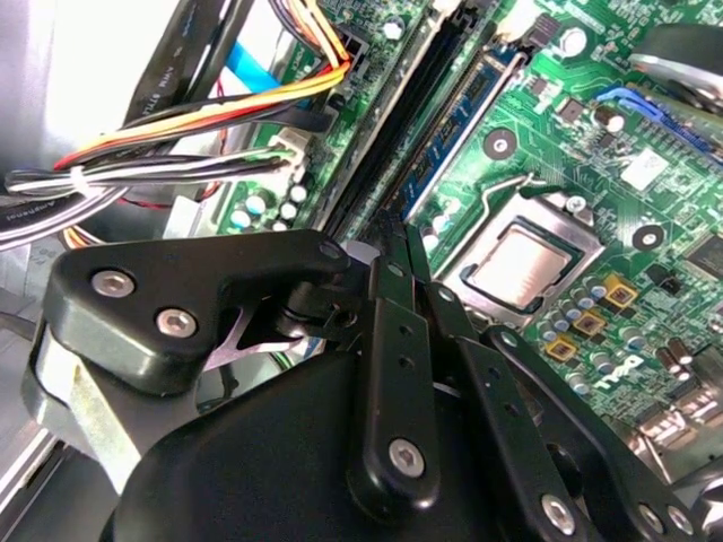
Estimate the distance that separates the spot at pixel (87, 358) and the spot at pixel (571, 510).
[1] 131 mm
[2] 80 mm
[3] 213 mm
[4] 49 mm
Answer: 2
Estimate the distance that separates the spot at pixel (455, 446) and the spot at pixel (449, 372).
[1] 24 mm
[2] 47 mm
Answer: 1
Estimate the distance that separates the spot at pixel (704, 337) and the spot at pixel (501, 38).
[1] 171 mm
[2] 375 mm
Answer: 1
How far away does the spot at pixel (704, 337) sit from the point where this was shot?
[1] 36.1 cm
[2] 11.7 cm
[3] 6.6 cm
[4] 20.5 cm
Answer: 4
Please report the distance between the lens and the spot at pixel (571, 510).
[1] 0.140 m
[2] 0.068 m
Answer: 2
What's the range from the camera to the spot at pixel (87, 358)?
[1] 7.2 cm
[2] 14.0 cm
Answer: 1
